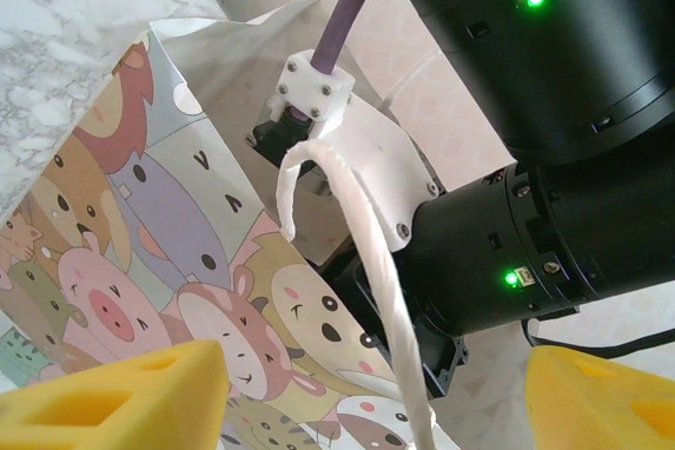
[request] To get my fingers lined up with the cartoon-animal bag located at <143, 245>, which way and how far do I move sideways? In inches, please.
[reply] Left by 3.4 inches.
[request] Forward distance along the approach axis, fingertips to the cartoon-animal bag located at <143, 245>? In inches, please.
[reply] 2.9 inches.
